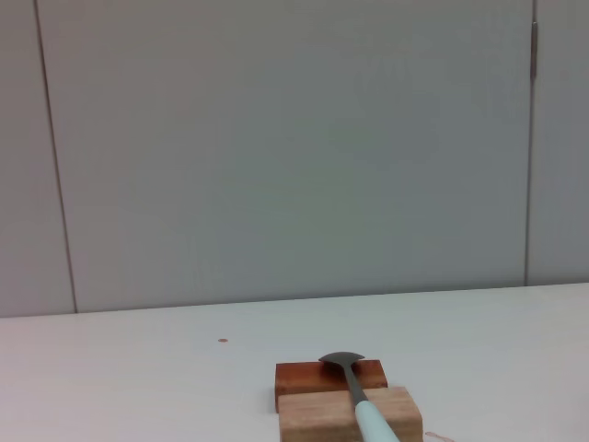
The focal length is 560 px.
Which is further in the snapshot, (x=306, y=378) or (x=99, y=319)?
(x=99, y=319)

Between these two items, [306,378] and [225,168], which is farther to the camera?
[225,168]

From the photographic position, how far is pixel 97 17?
0.442 meters

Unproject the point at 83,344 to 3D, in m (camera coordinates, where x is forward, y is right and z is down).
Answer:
(0.424, -0.154, 0.091)

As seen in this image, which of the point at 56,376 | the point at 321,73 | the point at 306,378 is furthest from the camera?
the point at 321,73

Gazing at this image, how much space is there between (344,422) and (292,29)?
319 mm

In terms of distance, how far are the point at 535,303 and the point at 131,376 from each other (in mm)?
317

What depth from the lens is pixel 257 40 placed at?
0.451 meters

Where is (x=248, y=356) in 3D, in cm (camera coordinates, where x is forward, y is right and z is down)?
(38.4, -2.7, 9.1)

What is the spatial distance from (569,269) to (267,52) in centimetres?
32.8

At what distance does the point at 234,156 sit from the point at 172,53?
0.309ft

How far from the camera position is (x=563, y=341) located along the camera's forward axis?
379mm

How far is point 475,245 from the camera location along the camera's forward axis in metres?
0.499

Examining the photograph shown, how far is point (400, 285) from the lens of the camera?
503 millimetres

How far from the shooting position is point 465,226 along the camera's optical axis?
495mm

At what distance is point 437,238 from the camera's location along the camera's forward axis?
49.6 cm

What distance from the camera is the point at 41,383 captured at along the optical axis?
362 millimetres

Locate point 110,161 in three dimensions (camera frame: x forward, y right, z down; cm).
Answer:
(46.8, -14.7, -5.1)

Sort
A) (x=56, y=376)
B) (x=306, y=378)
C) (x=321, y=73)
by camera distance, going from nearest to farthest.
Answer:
(x=306, y=378), (x=56, y=376), (x=321, y=73)

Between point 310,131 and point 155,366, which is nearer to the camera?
point 155,366

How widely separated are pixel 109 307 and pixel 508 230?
357 millimetres

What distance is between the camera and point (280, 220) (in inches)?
19.10

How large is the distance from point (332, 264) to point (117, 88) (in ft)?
0.763
